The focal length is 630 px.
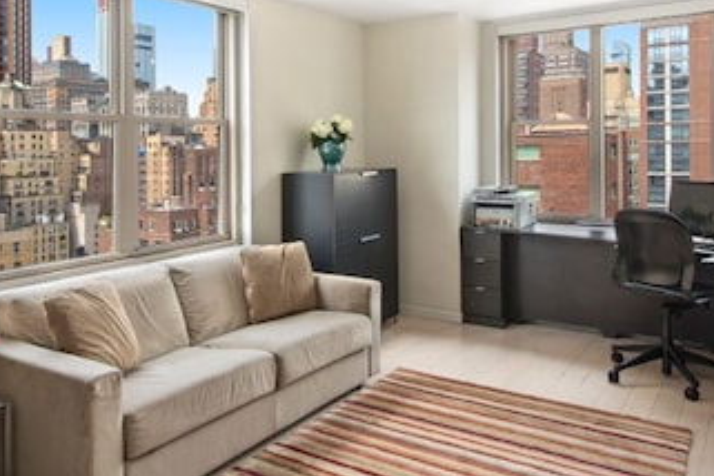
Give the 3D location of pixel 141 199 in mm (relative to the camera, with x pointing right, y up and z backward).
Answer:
(-1298, 248, -3721)

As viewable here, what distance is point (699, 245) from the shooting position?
164 inches

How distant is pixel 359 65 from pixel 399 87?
42cm

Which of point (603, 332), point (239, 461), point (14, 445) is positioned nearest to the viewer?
point (14, 445)

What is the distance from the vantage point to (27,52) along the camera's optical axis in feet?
9.98

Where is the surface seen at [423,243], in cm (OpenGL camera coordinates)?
(54, -2, -524)

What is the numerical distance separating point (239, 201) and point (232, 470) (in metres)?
1.93

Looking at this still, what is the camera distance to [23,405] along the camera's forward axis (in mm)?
2448

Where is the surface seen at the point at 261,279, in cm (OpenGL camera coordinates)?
(-57, -22, -375)

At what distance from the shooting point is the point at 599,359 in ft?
14.3

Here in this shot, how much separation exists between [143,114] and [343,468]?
2261 millimetres

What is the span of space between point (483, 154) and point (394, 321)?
1.58m

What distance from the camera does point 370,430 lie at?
10.8ft

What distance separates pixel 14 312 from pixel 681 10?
4659mm

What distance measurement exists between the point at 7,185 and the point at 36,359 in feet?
3.44

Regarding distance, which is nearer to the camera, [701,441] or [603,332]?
[701,441]

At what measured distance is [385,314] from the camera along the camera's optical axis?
5080 millimetres

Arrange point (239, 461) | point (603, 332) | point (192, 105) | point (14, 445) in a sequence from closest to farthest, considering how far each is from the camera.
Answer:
point (14, 445) < point (239, 461) < point (192, 105) < point (603, 332)

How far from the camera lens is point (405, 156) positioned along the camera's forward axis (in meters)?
5.22

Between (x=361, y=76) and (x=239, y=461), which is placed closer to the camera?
(x=239, y=461)

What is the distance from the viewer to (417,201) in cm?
522

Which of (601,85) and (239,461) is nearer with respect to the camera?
(239,461)

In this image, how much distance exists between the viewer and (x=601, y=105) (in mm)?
4972
